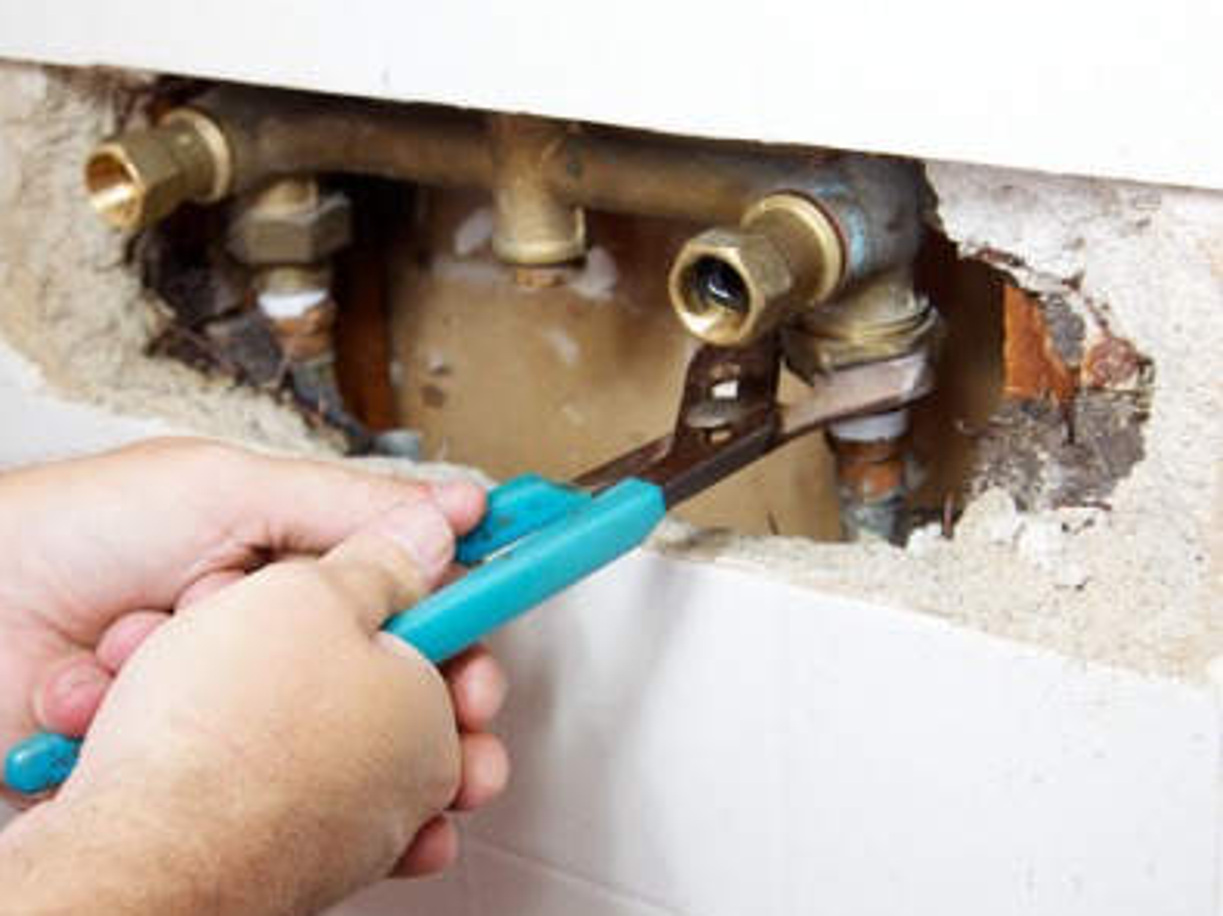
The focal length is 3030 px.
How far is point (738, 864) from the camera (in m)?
0.755
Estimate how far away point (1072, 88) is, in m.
0.628
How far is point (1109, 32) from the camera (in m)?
0.620
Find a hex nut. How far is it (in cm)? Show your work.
Location: (753, 280)
Edges: (679, 314), (784, 255)
Span in the image = sqrt((784 - 679)^2 + (314 - 255)^2) = 120 px
Actual span ≈ 2.7 cm
Depth = focal length * actual span / span in the image = 3030 * 2.7 / 120 = 68.2 cm
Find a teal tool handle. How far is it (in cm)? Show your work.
Location: (469, 608)
Edges: (4, 781), (661, 496)
Span in the image = sqrt((661 - 4)^2 + (781 - 496)^2) = 716 px
Actual span ≈ 15.9 cm
Depth = focal length * actual span / span in the image = 3030 * 15.9 / 716 = 67.3 cm
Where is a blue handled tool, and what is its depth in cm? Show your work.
Location: (599, 505)
Edges: (13, 784), (924, 357)
Span in the image = sqrt((924 - 13)^2 + (784 - 357)^2) = 1006 px
Actual span ≈ 23.3 cm
Depth = focal length * actual span / span in the image = 3030 * 23.3 / 1006 = 70.2 cm
